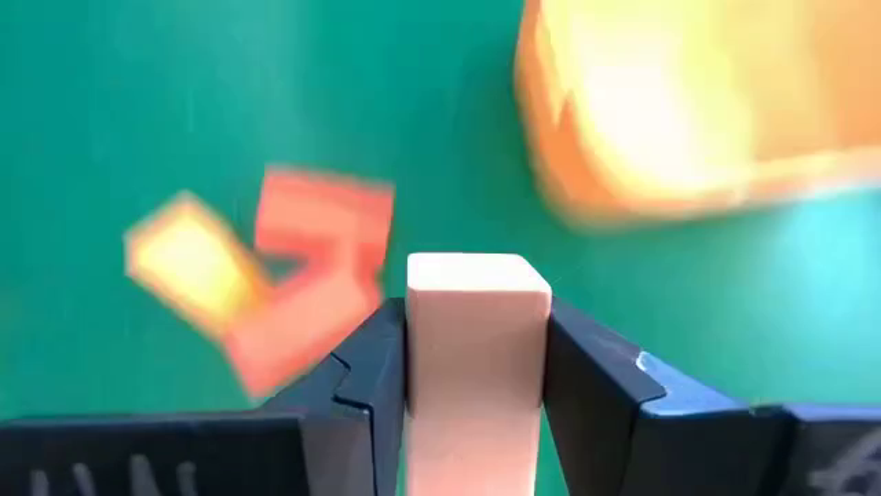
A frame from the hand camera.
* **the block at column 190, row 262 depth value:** 0.20m
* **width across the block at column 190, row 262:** 0.04m
